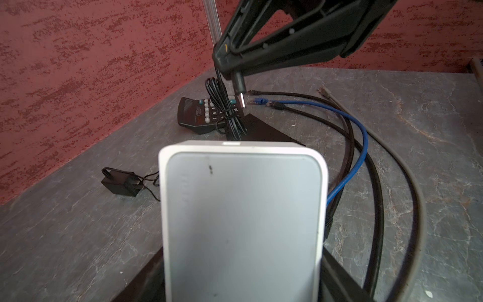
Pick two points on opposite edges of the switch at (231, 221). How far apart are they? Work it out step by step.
True size ~ 7.0 cm
Opposite edges: (161, 221), (324, 221)
Size in pixels = 324 - 161 = 163 px
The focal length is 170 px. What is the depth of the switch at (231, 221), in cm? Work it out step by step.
Distance from the camera = focal length * true size / size in pixels = 170 * 7.0 / 163 = 7.3 cm
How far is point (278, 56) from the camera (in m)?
0.101
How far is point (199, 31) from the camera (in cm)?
64.3
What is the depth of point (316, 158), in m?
0.068
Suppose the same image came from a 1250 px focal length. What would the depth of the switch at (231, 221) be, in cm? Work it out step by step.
Distance from the camera = focal length * true size / size in pixels = 1250 * 7.0 / 163 = 53.7 cm
